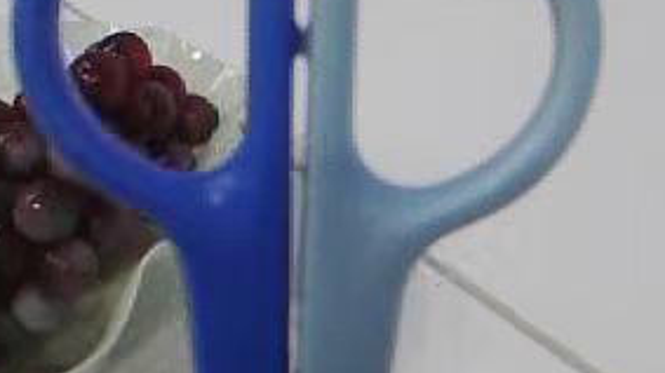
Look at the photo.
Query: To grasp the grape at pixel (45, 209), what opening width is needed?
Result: 1.8 centimeters.
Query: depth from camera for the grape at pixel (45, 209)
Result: 32.7 centimeters.
